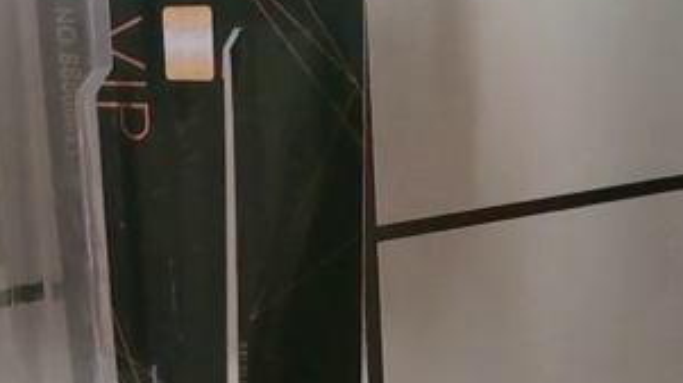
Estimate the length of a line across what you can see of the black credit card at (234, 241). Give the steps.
Physical span ≈ 4.0 cm
Endpoints: (107, 241), (361, 241)
Span in pixels = 361 - 107 = 254 px
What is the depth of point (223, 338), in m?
0.142
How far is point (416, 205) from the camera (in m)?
0.206
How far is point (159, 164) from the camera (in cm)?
14.0
